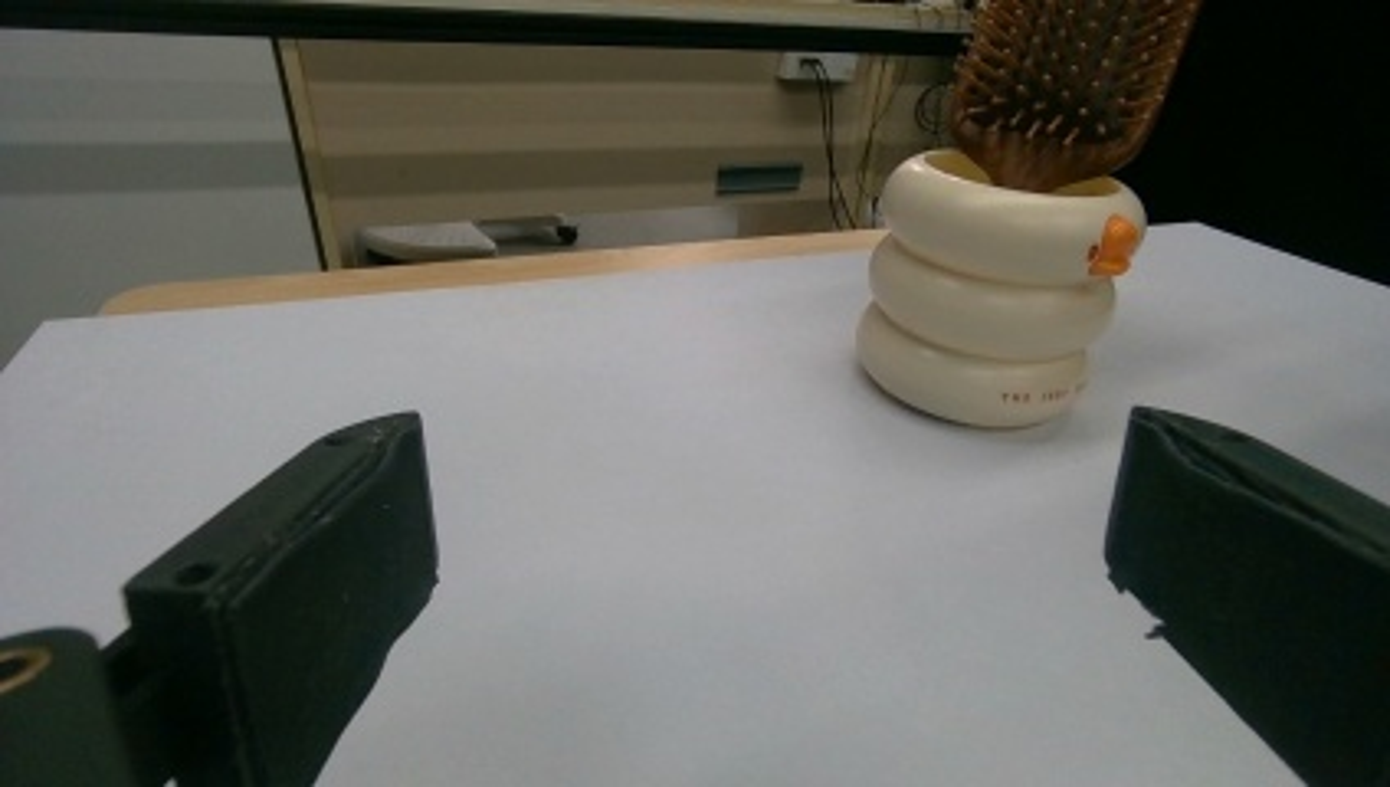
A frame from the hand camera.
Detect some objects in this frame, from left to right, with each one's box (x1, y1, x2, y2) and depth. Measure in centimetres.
- white power outlet: [777, 52, 859, 82], 146.3 cm
- cream ceramic cup: [879, 148, 1147, 285], 27.1 cm
- brown hair brush: [951, 0, 1200, 193], 28.2 cm

